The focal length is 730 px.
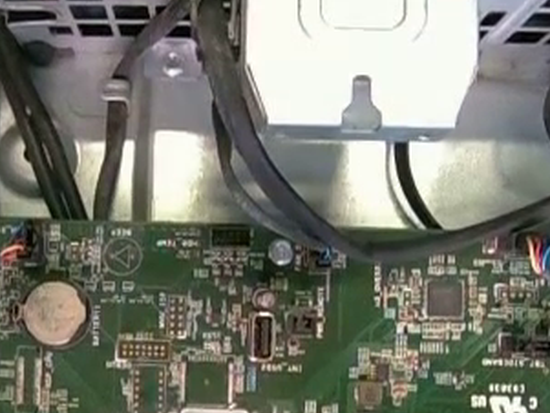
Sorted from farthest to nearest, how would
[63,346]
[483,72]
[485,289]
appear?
[483,72], [485,289], [63,346]

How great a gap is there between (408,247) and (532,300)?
0.04m

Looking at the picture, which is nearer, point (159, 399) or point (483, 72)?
point (159, 399)

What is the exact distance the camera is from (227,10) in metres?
0.18

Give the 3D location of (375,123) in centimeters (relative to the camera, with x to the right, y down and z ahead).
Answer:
(2.0, -1.7, 15.9)

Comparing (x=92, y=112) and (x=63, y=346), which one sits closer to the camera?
(x=63, y=346)

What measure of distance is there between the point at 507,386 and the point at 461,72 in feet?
0.38

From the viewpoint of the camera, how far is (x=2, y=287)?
223mm

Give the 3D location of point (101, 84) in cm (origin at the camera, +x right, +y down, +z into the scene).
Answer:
(-5.9, -4.1, 24.9)

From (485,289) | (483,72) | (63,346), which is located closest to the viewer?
(63,346)

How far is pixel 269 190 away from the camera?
0.593 feet

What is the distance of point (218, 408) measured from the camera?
0.22 meters

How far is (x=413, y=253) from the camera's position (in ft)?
0.75

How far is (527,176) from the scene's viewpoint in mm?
260

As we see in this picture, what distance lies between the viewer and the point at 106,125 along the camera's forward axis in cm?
25.0

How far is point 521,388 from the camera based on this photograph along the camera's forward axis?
23.4cm

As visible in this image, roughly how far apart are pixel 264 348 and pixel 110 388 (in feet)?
0.17

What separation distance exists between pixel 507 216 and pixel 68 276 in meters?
0.14

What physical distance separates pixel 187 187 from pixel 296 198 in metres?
0.07

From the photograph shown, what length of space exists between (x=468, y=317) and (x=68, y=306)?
0.13m

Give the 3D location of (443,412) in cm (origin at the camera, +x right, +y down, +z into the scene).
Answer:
(5.2, 6.5, 23.0)

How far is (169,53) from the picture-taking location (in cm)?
25.1
